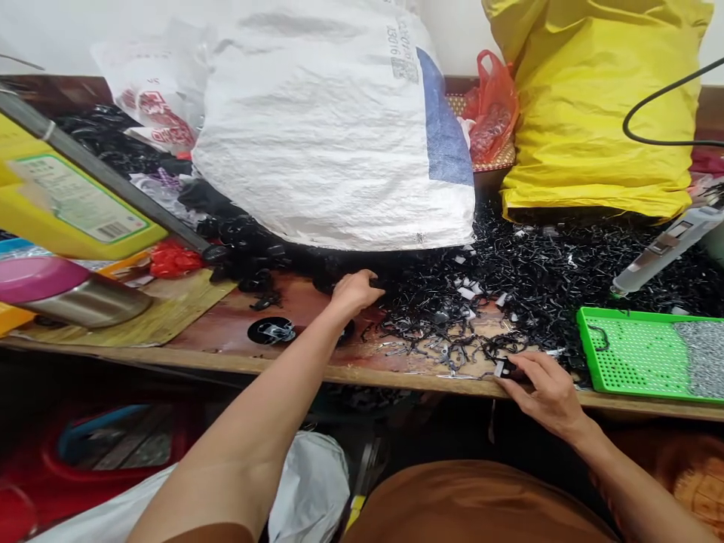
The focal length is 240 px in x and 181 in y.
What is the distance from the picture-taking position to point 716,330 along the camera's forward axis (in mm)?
180

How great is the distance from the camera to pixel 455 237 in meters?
0.35

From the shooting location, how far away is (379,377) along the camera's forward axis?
13.06 inches

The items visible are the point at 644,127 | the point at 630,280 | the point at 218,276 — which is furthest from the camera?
the point at 218,276

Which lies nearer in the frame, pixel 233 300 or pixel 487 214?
pixel 487 214

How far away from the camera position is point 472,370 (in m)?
0.30

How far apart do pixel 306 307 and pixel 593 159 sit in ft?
2.05

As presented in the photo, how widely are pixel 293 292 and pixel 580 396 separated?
49.5 centimetres

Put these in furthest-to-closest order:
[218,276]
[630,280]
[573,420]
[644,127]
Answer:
1. [218,276]
2. [644,127]
3. [630,280]
4. [573,420]

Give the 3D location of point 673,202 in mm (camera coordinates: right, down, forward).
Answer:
(499, -158, 235)

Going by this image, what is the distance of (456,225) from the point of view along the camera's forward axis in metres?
0.35

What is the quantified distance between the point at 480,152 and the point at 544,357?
0.51m

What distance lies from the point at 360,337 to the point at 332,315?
103 mm

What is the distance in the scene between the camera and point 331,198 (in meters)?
0.38

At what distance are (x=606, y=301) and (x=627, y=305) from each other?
0.110ft

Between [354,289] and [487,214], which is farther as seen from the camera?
[487,214]

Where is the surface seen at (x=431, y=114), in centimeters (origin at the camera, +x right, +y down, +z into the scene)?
(10.0, -31.9, 35.2)

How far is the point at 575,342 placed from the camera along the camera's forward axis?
256mm

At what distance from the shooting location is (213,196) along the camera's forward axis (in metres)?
0.59

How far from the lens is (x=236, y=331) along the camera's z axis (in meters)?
0.48

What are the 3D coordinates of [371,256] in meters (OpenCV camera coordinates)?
(0.021, -0.039, 0.492)

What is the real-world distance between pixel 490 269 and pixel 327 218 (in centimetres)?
27.1

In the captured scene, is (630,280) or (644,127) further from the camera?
(644,127)
